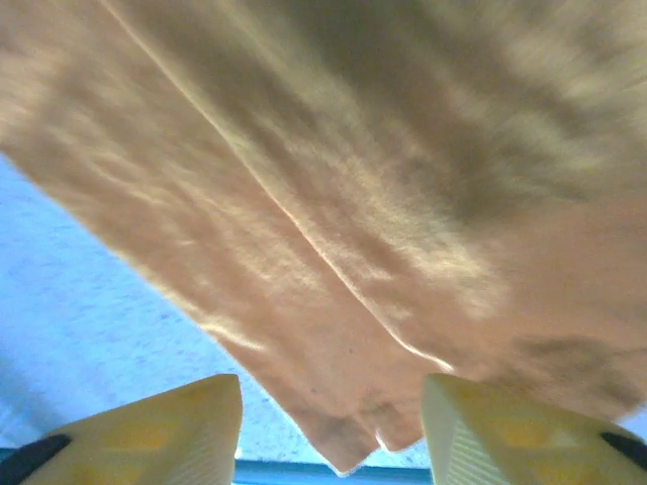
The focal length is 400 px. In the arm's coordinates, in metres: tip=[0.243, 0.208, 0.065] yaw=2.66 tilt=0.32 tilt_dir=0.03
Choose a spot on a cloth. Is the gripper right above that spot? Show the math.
Cloth: pixel (382, 194)
Going straight down, the gripper lands at: (374, 259)
Error right in the picture ≈ 0.001 m
Error up in the picture ≈ 0.026 m
Picture right, in the arm's axes = (cos(yaw), sin(yaw)) = (cos(2.66), sin(2.66)) = (-0.886, 0.463)
Picture up, in the arm's axes = (-sin(yaw), cos(yaw)) = (-0.463, -0.886)
Move = error right × picture right + error up × picture up = 0.001 × (-0.886, 0.463) + 0.026 × (-0.463, -0.886) = (-0.013, -0.023) m
Goal = tip + move = (0.243, 0.208) + (-0.013, -0.023) = (0.230, 0.185) m
Length of the move = √((-0.013)² + (-0.023)²) = 0.026 m
Lined up (within 0.02 m)? 0.026 ≥ 0.02, so no
